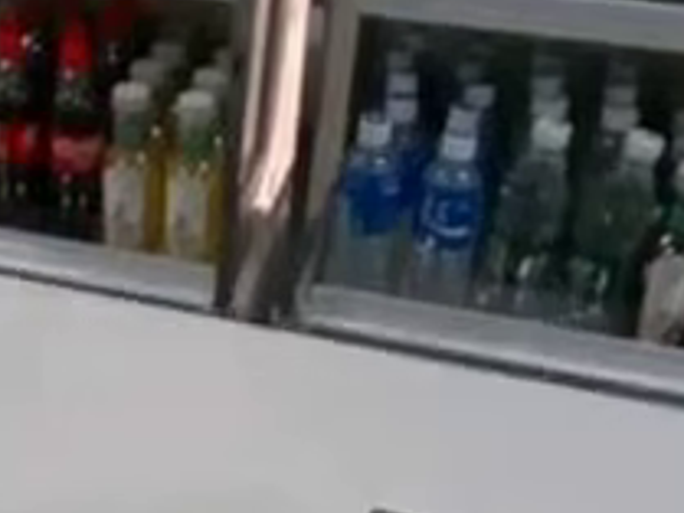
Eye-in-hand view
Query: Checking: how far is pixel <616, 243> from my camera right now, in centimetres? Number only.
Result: 110.5
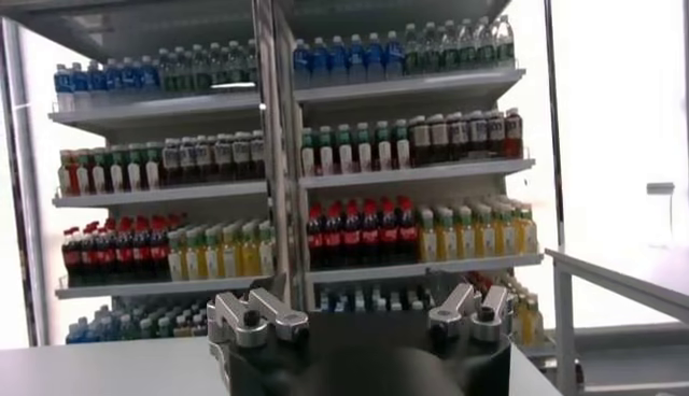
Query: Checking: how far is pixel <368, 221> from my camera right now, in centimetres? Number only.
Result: 134.3
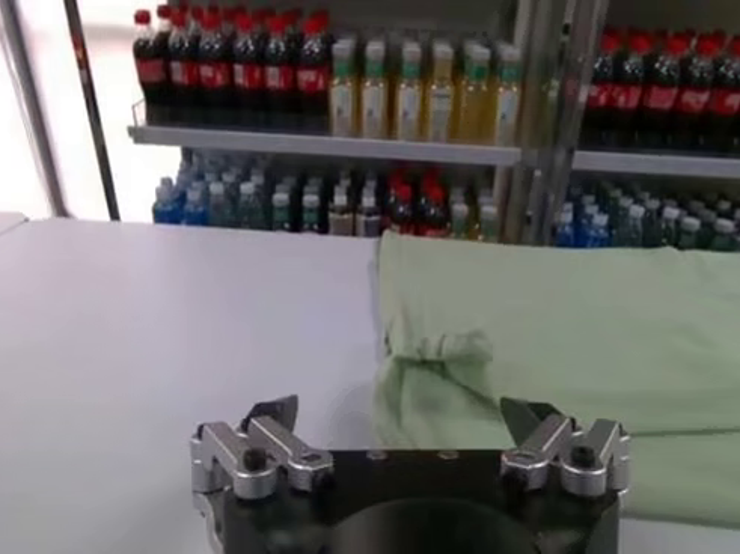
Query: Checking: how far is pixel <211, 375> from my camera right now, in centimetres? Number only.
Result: 29.1
